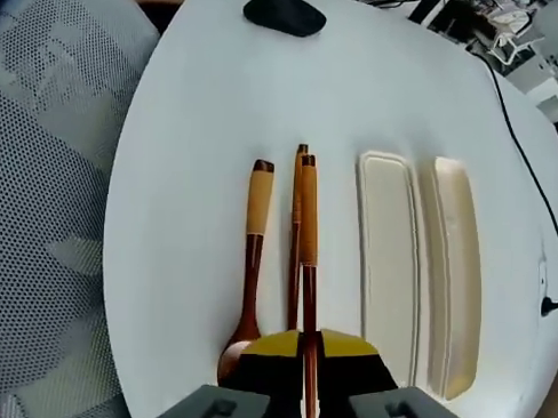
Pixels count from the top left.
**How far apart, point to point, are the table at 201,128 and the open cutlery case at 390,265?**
19 cm

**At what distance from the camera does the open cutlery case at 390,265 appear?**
18 cm

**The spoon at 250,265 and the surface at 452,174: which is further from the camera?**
the surface at 452,174

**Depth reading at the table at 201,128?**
18 cm

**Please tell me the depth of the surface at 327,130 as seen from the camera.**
20 cm

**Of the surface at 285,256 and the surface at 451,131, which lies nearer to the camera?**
the surface at 285,256

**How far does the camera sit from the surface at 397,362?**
16 cm

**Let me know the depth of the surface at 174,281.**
15 cm

